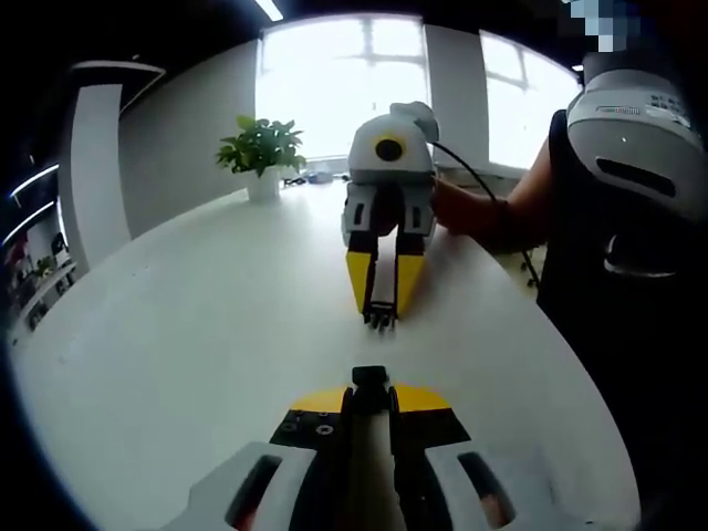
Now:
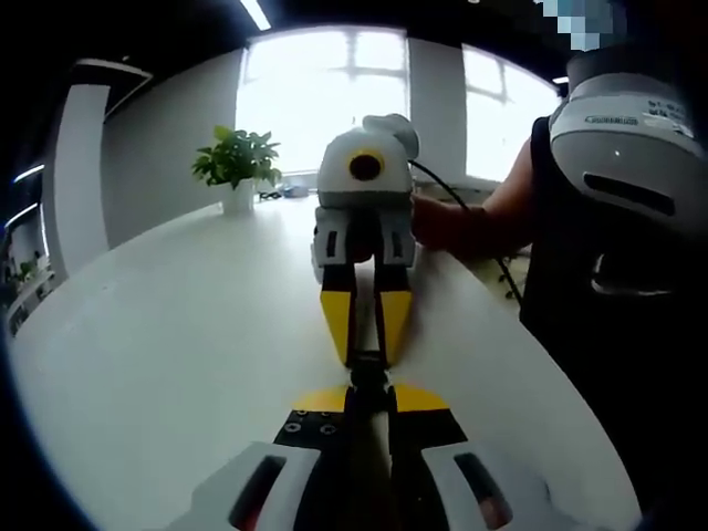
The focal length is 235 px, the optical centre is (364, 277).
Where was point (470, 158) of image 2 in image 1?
[493, 145]
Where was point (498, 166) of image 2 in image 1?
[520, 153]
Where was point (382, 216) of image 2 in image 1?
[404, 191]
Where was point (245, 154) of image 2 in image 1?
[268, 142]
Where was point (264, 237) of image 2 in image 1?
[291, 220]
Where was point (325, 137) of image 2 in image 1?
[350, 124]
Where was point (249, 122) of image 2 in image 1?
[268, 112]
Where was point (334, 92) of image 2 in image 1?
[354, 80]
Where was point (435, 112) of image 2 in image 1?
[456, 98]
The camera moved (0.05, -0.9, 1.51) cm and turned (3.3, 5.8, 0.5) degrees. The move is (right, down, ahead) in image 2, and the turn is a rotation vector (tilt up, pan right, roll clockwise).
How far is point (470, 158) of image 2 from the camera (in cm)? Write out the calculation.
Match in image 1: (493, 145)
Lens distortion: too large to triangulate
Depth by eye ~ 207.5 cm
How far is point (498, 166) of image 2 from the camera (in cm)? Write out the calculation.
Match in image 1: (520, 153)
Lens distortion: too large to triangulate
Depth by eye ~ 212.3 cm
